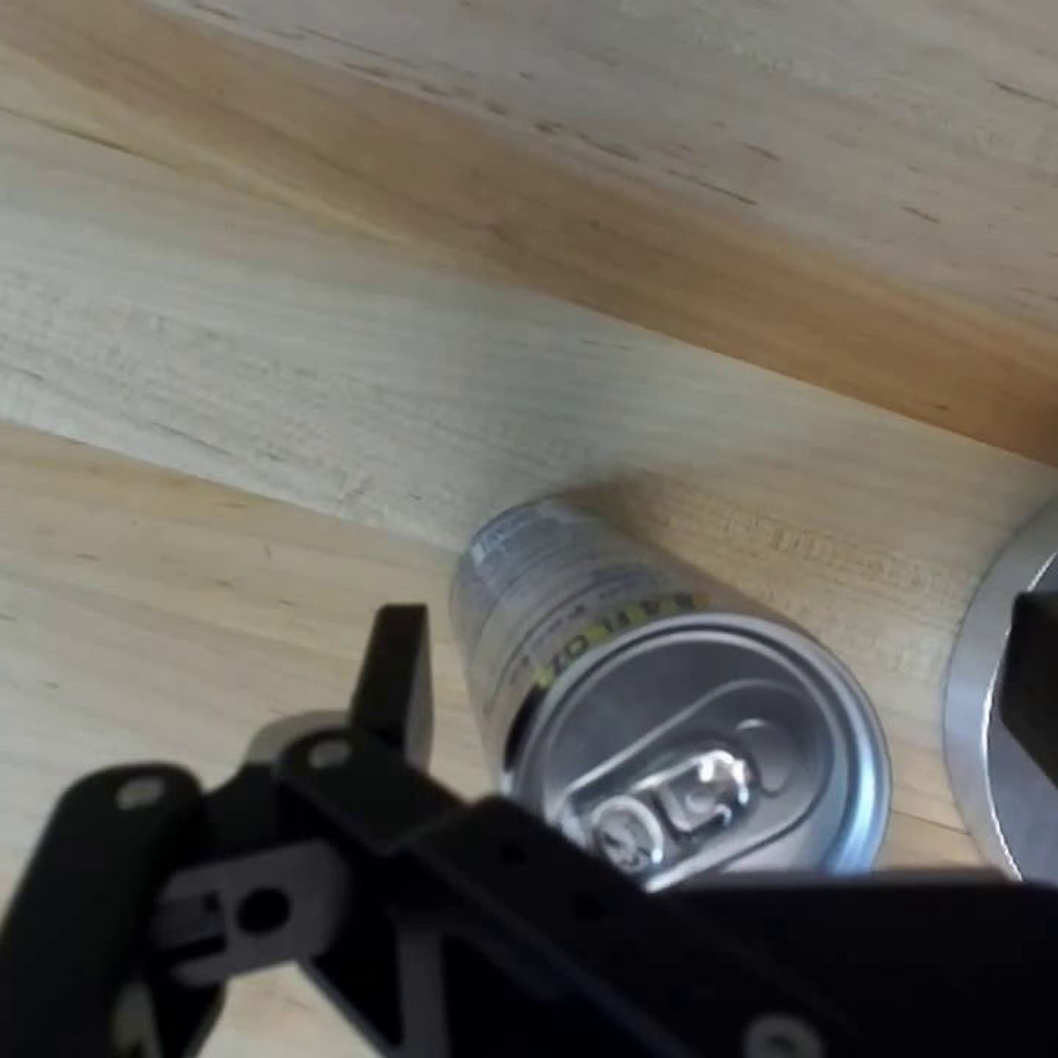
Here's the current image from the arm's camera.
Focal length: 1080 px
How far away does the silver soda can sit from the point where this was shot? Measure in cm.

15.9 cm

